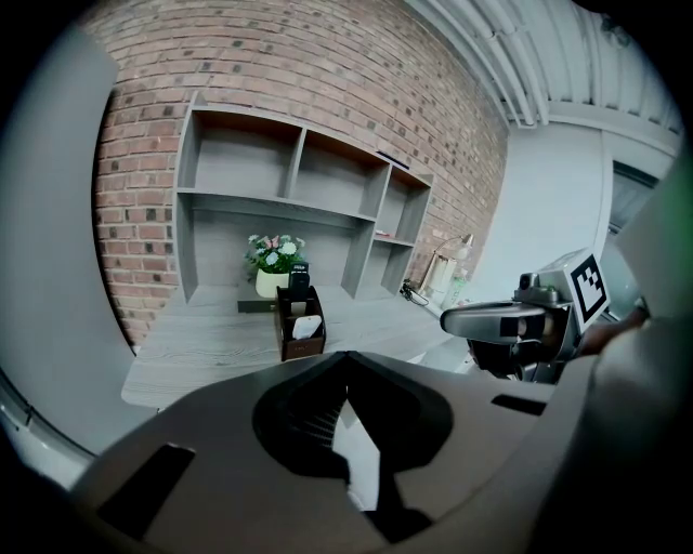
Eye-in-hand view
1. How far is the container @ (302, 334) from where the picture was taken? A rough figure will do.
The container @ (302, 334) lies at roughly 34 centimeters from the camera.
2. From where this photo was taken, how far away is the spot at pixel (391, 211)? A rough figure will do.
The depth of the spot at pixel (391, 211) is 74 centimeters.
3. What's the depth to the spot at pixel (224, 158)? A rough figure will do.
Along the camera's viewing axis, the spot at pixel (224, 158) is 38 centimeters out.
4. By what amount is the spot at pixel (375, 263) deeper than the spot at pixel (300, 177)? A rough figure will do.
In this image, the spot at pixel (375, 263) is behind the spot at pixel (300, 177) by roughly 32 centimeters.
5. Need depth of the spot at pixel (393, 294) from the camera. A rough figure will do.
Judging by eye, the spot at pixel (393, 294) is 83 centimeters from the camera.
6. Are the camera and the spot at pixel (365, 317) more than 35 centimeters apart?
yep
